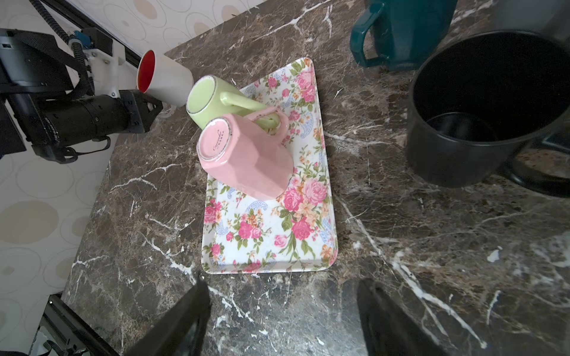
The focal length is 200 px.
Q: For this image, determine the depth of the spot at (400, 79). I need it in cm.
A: 25.3 cm.
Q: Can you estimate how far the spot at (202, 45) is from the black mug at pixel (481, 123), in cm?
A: 60.0 cm.
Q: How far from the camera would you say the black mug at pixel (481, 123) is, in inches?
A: 7.6 in.
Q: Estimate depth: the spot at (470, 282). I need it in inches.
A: 6.9 in.
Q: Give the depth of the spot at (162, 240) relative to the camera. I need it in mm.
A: 390 mm.
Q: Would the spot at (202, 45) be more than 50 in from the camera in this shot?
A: No.
